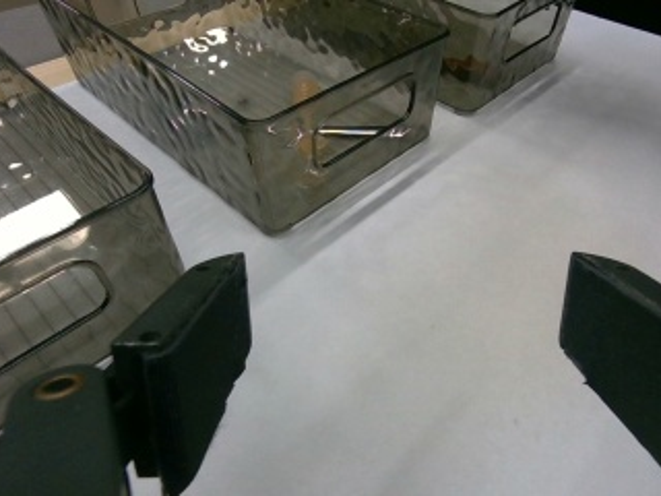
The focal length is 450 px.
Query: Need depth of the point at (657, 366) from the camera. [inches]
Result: 2.7 in.
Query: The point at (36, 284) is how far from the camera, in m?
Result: 0.167 m.
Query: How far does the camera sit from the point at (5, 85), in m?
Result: 0.313 m.
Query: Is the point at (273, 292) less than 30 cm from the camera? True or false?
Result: True.
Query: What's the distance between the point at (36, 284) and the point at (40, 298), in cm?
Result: 7.9 cm.
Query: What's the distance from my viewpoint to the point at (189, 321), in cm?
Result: 7.3 cm.
